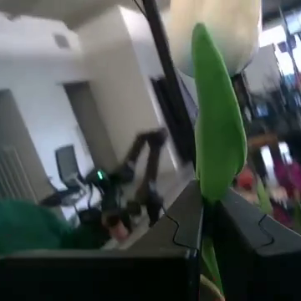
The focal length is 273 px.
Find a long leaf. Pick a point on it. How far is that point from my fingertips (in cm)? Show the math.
Where the fingertips would meet: pixel (212, 196), depth ≈ 10.9 cm
Long leaf: pixel (217, 118), depth ≈ 8.7 cm
Ahead = object depth − fingertip depth = 8.7 − 10.9 = -2.2 cm
Right of the fingertips ≈ 0.0 cm
Down from the fingertips ≈ -2.9 cm
Distance = √(ahead² + right² + down²) = √((-2.2)² + 0.0² + (-2.9)²) = 3.6 cm
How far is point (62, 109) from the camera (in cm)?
440.1
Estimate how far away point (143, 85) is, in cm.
454.0
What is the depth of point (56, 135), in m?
4.233
